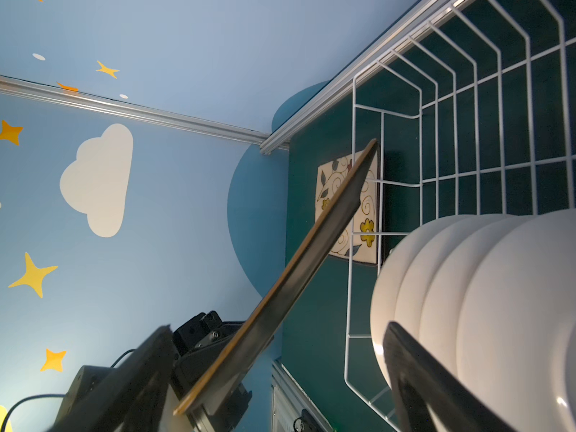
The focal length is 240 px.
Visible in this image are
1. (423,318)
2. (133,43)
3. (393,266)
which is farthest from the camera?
(133,43)

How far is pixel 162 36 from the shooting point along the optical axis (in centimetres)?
42.4

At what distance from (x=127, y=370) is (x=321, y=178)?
597mm

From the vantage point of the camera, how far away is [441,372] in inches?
2.94

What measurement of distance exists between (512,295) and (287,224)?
26.89 inches

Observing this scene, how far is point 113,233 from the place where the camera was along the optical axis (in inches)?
26.38

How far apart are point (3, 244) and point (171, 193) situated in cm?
41.2

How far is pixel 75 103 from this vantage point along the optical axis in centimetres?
62.0

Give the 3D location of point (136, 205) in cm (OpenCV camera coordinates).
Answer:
(-46.0, -3.3, 69.7)

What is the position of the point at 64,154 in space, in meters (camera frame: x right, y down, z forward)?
(-0.621, -0.160, 0.620)

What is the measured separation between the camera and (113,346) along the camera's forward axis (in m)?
0.67

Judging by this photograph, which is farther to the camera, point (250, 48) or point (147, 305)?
point (147, 305)

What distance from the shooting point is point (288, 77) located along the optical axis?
0.54m

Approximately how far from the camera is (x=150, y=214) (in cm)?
71.4

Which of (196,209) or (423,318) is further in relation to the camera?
(196,209)

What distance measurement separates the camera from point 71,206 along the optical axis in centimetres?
62.5

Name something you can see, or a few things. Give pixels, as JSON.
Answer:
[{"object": "cream flowered plate", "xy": [359, 222]}]

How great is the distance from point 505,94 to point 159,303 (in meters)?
0.86
